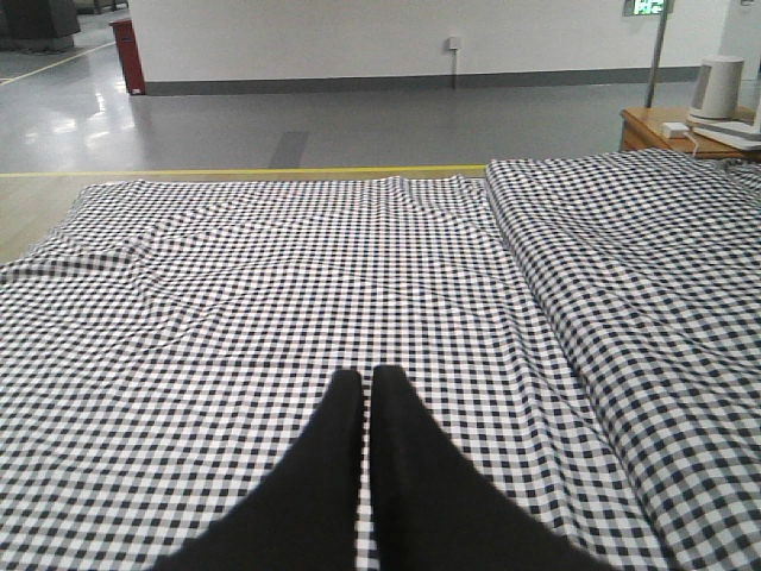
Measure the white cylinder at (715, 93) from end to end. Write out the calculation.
Real span ≈ 18.3 cm
Edge pixels: (711, 119), (721, 57)
Span in the image = √((721 − 711)² + (119 − 57)²) = 63 px
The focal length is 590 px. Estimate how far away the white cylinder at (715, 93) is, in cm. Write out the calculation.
Distance from the camera = focal length × real span / span in the image = 590 × 18.3 / 63 = 171.4 cm
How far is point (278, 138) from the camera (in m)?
3.643
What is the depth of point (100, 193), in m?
1.479
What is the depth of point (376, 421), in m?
0.100
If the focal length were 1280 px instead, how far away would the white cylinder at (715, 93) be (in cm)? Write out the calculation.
Distance from the camera = focal length × real span / span in the image = 1280 × 18.3 / 63 = 371.8 cm
